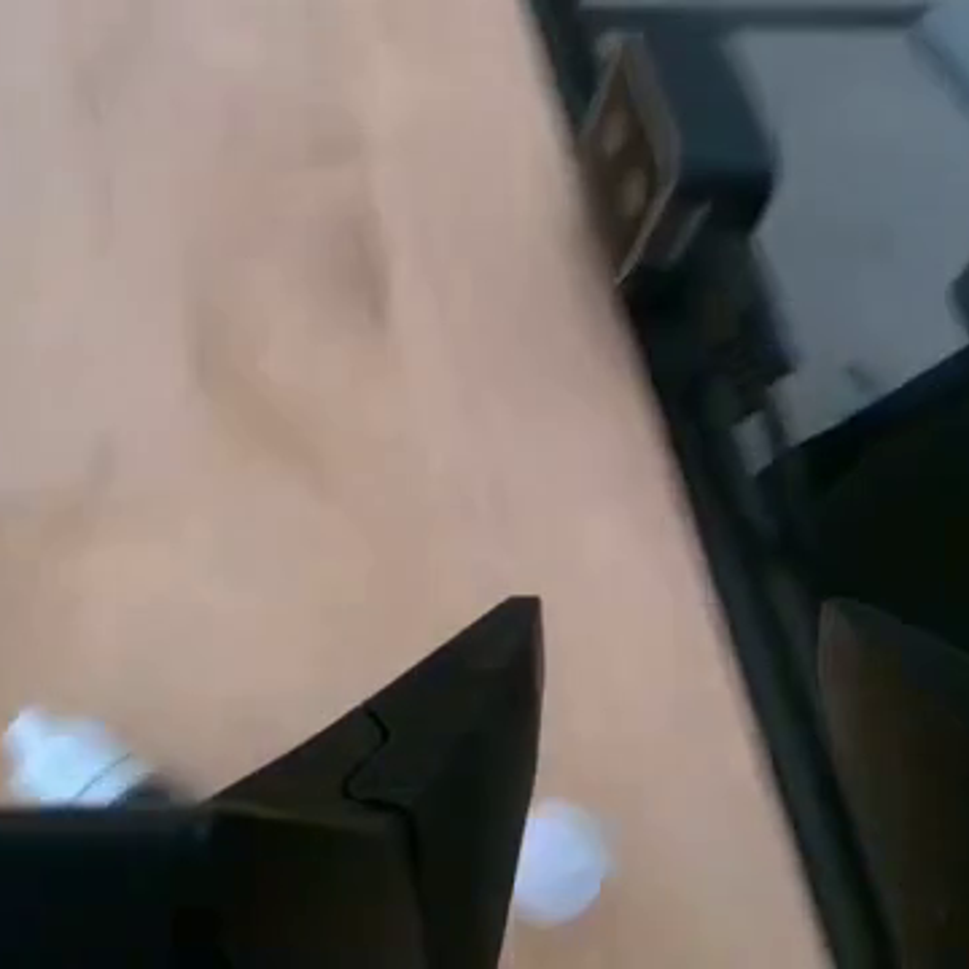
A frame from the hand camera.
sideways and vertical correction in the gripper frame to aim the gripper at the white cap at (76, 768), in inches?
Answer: It's 4.0in to the left and 1.6in down.
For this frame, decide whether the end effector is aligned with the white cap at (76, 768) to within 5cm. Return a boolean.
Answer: false
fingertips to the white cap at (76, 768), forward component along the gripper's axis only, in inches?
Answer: 1.1in in the pointing direction.
